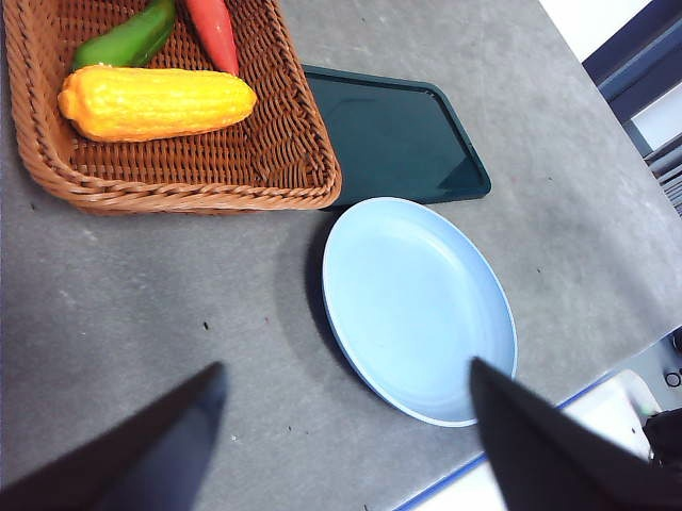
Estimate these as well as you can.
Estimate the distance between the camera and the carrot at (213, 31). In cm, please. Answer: 39.3 cm
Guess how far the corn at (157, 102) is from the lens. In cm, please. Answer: 30.8 cm
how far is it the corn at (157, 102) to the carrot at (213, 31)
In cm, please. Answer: 12.1 cm
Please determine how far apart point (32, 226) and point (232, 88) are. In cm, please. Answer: 15.8 cm
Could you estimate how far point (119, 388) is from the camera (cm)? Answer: 27.2 cm
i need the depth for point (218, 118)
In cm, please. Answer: 34.5 cm
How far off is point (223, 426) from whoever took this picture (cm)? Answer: 29.2 cm
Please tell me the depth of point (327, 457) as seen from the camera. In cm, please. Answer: 31.8 cm
